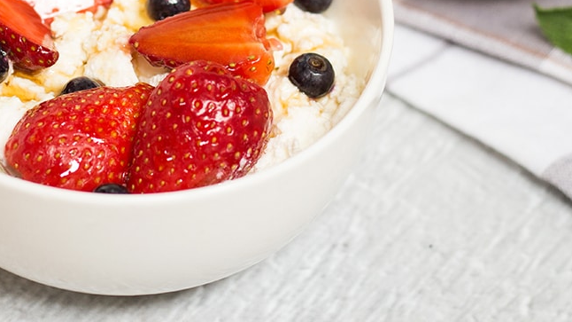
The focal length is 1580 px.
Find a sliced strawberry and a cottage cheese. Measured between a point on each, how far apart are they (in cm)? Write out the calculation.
Sliced strawberry: at (78, 138), depth ≈ 35.9 cm
Cottage cheese: at (109, 61), depth ≈ 39.3 cm
Gap across the image ≈ 1.6 cm
Depth gap = 39.3 - 35.9 = 3.4 cm
Distance = √(gap across the image² + depth gap²) = √(1.6² + 3.4²) = 3.8 cm
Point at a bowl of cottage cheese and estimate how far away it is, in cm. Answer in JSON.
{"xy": [112, 59], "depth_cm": 39.3}
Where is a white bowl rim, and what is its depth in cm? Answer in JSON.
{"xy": [154, 198], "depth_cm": 34.2}
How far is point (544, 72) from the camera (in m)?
0.451
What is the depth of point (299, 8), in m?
0.417
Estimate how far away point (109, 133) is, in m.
0.363
